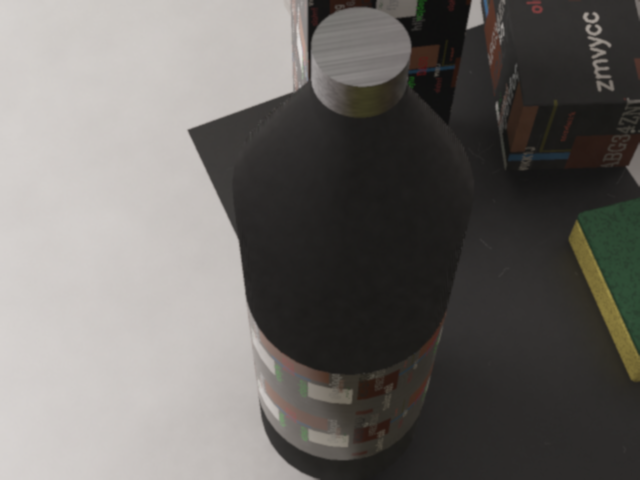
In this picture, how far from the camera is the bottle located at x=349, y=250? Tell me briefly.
Along the camera's viewing axis, the bottle located at x=349, y=250 is 0.367 metres out.
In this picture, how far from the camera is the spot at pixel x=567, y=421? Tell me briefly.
Along the camera's viewing axis, the spot at pixel x=567, y=421 is 0.598 metres out.
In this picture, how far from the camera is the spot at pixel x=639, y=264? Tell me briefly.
Along the camera's viewing axis, the spot at pixel x=639, y=264 is 0.610 metres out.
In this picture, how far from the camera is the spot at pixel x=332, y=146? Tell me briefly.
Along the camera's viewing axis, the spot at pixel x=332, y=146 is 0.347 metres out.
